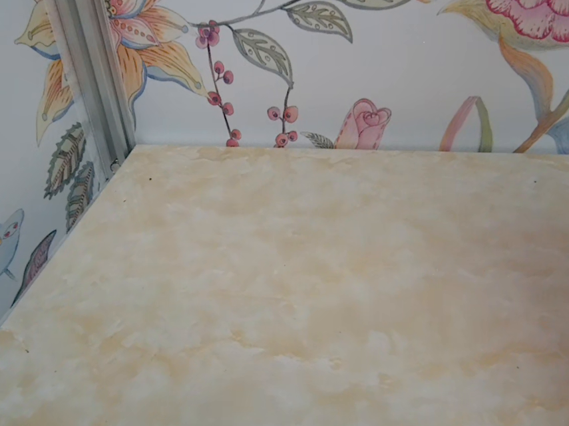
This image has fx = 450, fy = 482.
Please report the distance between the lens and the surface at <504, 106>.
45.7 centimeters
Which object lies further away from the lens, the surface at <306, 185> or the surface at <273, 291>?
the surface at <306, 185>
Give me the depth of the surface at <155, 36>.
45.2 centimeters
